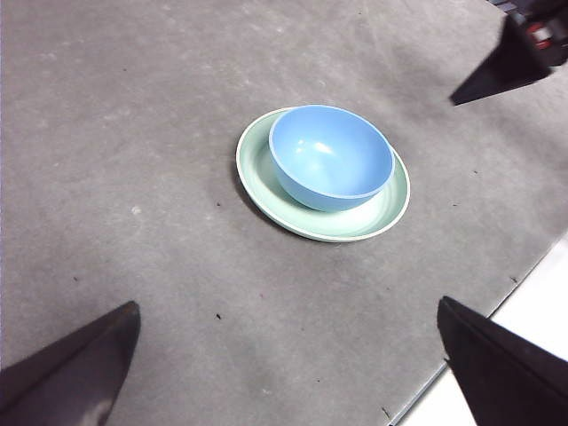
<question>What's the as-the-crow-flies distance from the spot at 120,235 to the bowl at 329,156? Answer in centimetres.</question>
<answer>About 24.6 cm.</answer>
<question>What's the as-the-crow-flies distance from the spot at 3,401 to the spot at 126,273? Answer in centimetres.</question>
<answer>About 29.6 cm.</answer>
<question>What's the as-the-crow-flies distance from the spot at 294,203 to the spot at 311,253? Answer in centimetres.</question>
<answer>About 6.0 cm.</answer>
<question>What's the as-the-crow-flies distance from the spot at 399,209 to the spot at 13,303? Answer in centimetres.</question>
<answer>About 36.4 cm.</answer>
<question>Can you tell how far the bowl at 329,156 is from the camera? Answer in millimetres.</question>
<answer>Depth: 480 mm.</answer>
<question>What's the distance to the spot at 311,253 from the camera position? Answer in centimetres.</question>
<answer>I'd say 40.7 cm.</answer>
